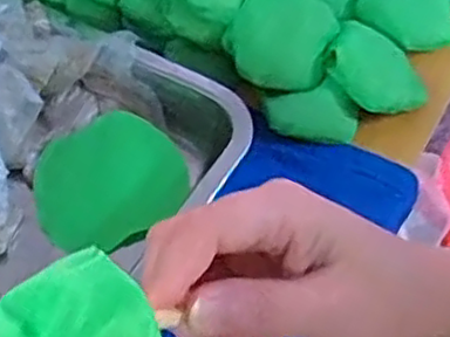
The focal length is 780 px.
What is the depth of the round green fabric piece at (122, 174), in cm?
45.0
